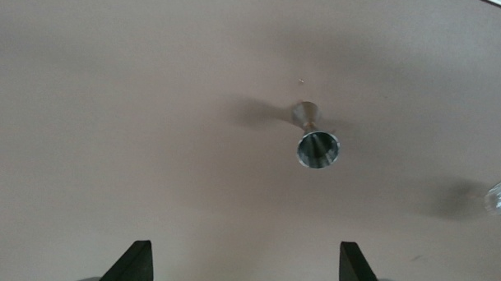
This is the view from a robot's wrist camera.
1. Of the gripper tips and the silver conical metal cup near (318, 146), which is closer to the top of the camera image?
The silver conical metal cup near (318, 146).
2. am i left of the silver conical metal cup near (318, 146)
Yes
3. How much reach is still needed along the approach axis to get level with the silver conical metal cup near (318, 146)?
212 mm forward.
